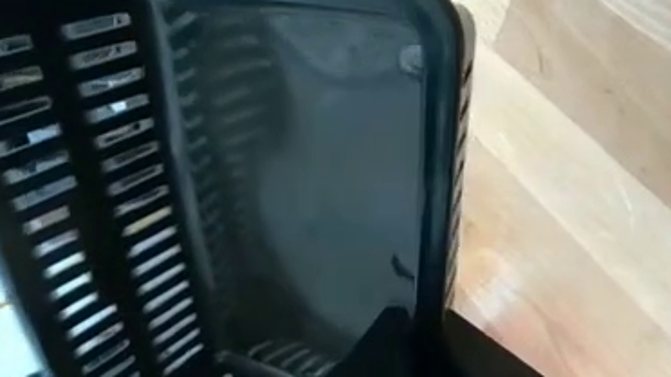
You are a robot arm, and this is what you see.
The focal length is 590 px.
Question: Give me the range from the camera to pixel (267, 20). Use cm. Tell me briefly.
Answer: Pixel (267, 20) sits about 14.3 cm away.

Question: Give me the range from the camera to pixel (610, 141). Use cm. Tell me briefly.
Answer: Pixel (610, 141) sits about 23.6 cm away.

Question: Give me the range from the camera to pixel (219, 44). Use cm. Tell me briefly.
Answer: Pixel (219, 44) sits about 15.4 cm away.

